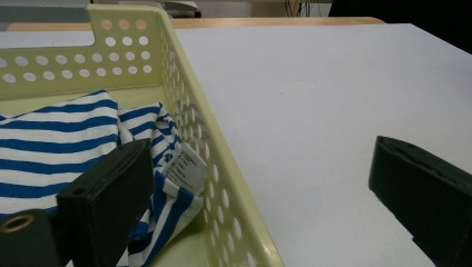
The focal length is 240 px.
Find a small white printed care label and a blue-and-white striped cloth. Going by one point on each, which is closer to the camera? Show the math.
Small white printed care label: at (186, 168), depth ≈ 14.1 cm
Blue-and-white striped cloth: at (56, 138), depth ≈ 17.7 cm
Compare the depths: 14.1 < 17.7
Answer: small white printed care label
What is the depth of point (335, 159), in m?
0.234
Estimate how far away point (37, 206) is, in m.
0.140
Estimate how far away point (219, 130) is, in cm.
12.5
